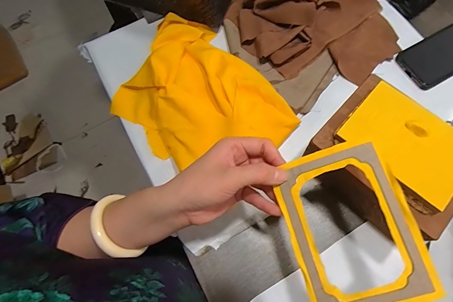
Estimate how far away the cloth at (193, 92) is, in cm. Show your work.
Opposite edges: (156, 30), (282, 143)
True span ≈ 26.9 cm
Apparent span = sqrt((282 - 156)^2 + (143 - 30)^2) = 169 px
Focal length ≈ 280 px
Distance = focal length * true span / apparent span = 280 * 26.9 / 169 = 44.6 cm
